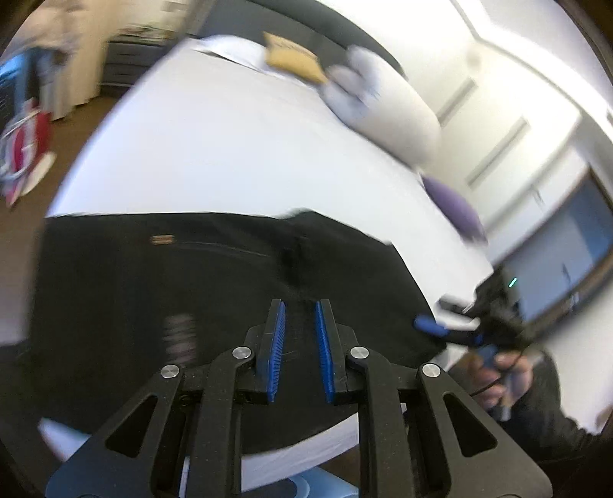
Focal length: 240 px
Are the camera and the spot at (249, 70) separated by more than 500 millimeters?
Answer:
yep
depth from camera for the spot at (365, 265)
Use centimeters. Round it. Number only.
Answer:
37
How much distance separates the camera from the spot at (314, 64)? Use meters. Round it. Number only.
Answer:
1.34
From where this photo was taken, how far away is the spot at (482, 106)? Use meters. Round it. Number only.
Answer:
1.90
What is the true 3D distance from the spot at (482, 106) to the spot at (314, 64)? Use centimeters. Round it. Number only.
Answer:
225
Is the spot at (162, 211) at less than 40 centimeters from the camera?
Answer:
yep
